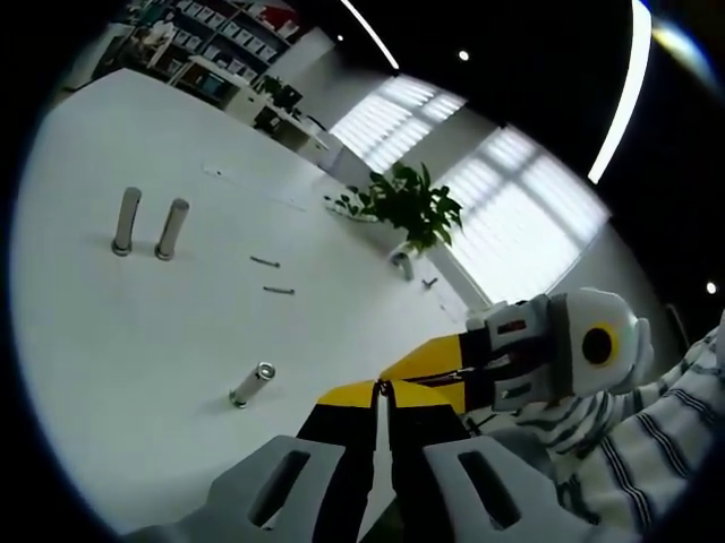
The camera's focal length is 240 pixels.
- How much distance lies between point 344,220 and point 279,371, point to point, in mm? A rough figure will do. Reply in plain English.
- My estimate is 678 millimeters.
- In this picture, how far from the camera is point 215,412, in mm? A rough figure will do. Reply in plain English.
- Roughly 134 millimeters from the viewpoint.
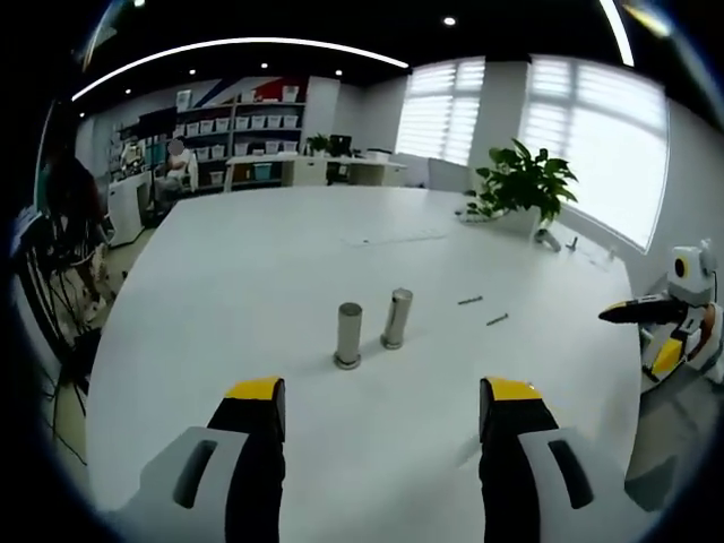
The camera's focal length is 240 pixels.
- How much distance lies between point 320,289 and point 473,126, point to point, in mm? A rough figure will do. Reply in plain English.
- My estimate is 3317 millimeters.
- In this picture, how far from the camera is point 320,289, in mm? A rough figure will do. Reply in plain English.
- Roughly 317 millimeters from the viewpoint.
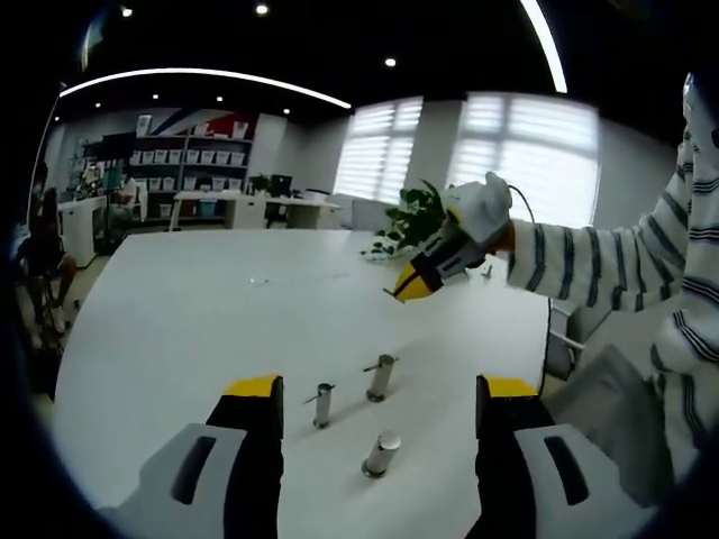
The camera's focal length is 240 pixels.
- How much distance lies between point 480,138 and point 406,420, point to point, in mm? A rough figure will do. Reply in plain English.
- My estimate is 2988 millimeters.
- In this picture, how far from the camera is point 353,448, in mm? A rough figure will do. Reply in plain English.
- Roughly 199 millimeters from the viewpoint.
